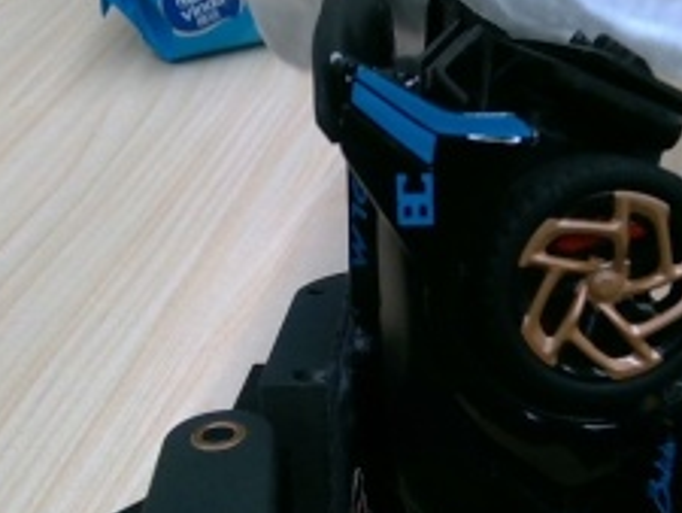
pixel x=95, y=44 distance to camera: 34.7 centimetres
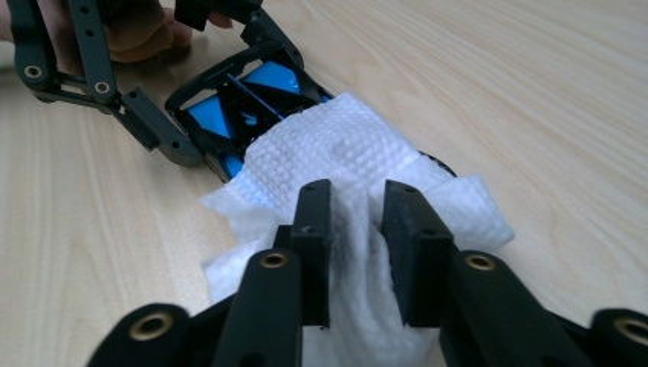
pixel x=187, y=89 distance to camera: 15.8 centimetres
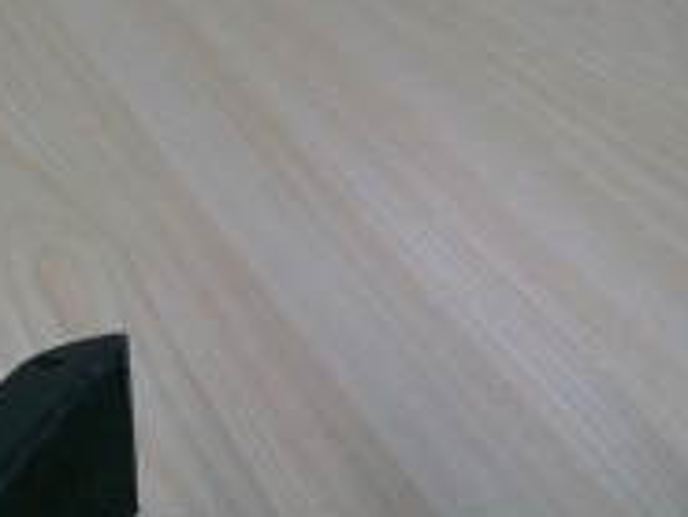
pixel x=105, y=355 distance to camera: 9.0 centimetres
